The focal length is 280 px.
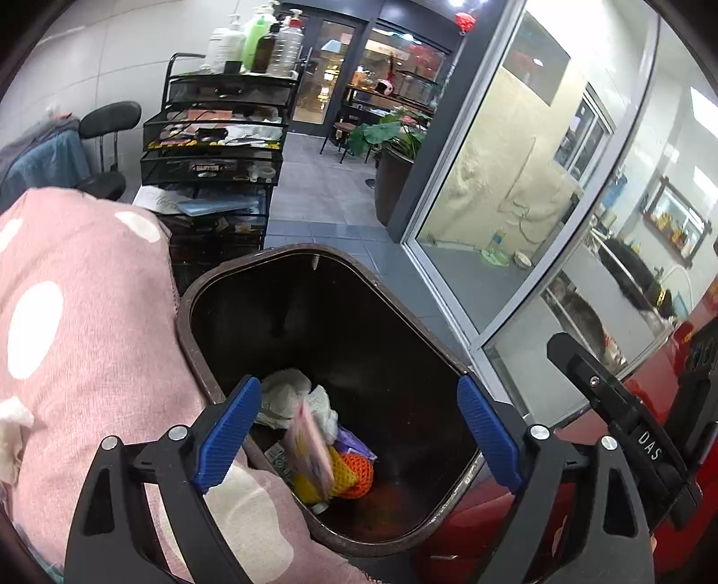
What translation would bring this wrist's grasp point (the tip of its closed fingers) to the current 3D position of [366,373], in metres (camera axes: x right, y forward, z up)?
(0.009, 0.230, -0.062)

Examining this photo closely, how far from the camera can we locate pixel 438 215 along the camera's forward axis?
5.020 feet

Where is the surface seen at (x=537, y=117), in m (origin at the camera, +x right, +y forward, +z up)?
(1.098, 1.152, 1.134)

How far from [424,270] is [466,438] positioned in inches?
54.19

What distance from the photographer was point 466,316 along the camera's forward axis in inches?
49.73

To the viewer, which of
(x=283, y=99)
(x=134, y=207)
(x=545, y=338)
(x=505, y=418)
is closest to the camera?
(x=505, y=418)

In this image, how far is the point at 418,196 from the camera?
1.457 m

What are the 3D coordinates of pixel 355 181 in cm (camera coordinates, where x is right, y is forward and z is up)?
(-4.7, 260.3, 120.6)

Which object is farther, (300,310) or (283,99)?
(283,99)

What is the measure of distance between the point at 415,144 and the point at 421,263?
3.161ft

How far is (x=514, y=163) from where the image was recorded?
139.1 centimetres

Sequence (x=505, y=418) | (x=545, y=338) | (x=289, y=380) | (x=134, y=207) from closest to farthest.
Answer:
(x=505, y=418)
(x=134, y=207)
(x=289, y=380)
(x=545, y=338)

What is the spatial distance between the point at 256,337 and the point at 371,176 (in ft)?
9.621

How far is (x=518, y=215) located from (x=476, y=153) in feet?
2.409

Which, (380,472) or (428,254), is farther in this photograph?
(428,254)

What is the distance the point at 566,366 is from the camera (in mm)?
115

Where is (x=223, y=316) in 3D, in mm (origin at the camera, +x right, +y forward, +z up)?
(-148, 273, -16)

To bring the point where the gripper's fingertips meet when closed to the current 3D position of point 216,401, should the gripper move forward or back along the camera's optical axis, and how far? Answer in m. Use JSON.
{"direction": "forward", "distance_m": 0.034}

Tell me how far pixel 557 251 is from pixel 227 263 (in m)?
0.985

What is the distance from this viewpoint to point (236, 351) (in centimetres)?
33.1

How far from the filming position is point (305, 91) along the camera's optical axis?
3.072 metres

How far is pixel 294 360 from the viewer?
0.463 metres

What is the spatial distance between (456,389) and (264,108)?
73.4cm

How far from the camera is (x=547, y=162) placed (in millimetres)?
1446

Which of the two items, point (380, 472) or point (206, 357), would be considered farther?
point (380, 472)

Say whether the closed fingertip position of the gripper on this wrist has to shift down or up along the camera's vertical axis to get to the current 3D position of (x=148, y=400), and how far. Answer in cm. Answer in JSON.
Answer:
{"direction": "down", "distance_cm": 2.0}

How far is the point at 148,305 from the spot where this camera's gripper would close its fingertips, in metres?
0.172
